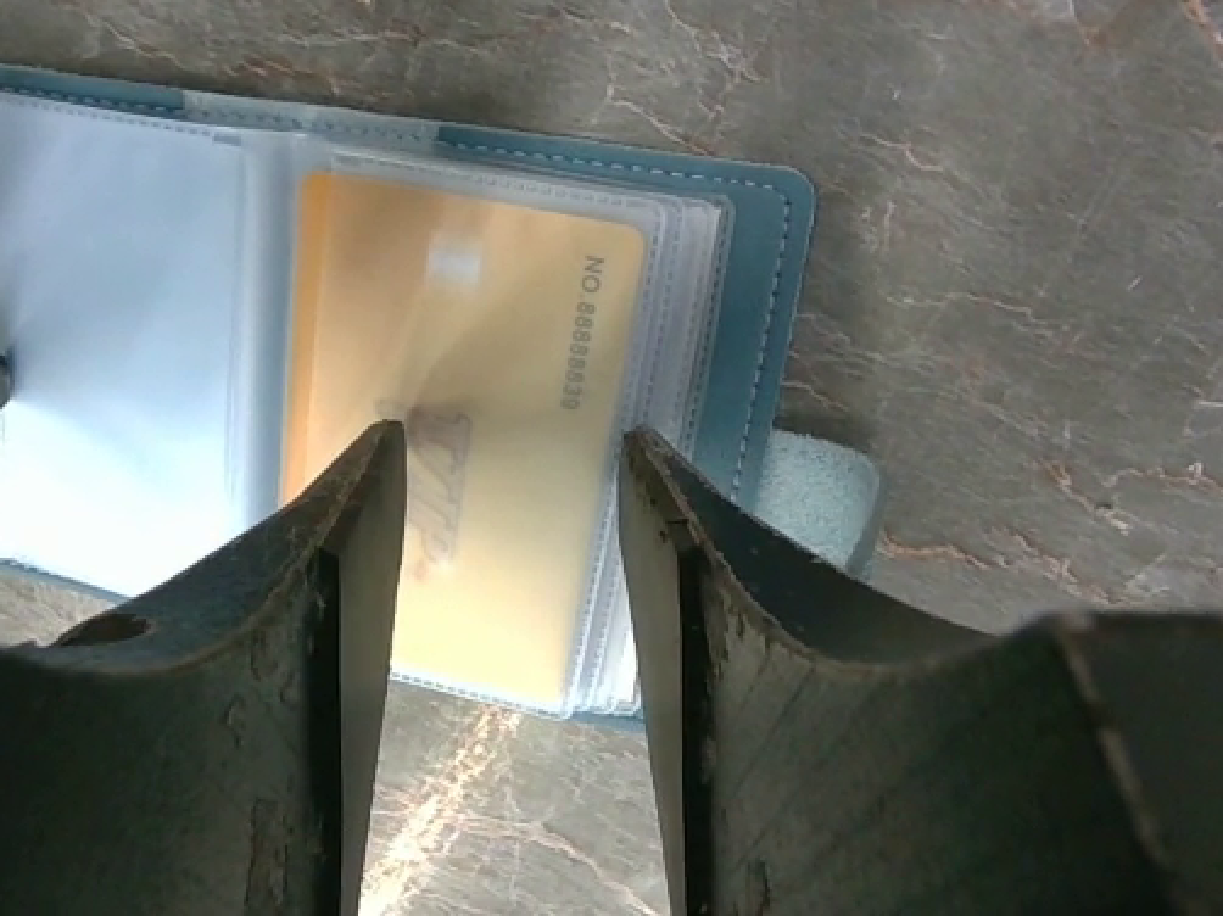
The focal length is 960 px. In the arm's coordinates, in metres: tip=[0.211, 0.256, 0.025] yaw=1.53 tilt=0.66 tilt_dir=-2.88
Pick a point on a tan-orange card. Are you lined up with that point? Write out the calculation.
Tan-orange card: at (459, 317)
Going straight down, the gripper lands at: (518, 431)
Offset right in the picture ≈ -0.010 m
Offset up in the picture ≈ 0.019 m
Picture right, in the arm's axes = (cos(yaw), sin(yaw)) = (cos(1.53), sin(1.53)) = (0.041, 0.999)
Picture up, in the arm's axes = (-sin(yaw), cos(yaw)) = (-0.999, 0.041)
Move = offset right × picture right + offset up × picture up = -0.010 × (0.041, 0.999) + 0.019 × (-0.999, 0.041) = (-0.019, -0.009) m
Target = tip + move = (0.211, 0.256) + (-0.019, -0.009) = (0.192, 0.247) m
Distance to move = √((-0.019)² + (-0.009)²) = 0.021 m
Lined up (within 0.02 m)? 0.021 ≥ 0.02, so no
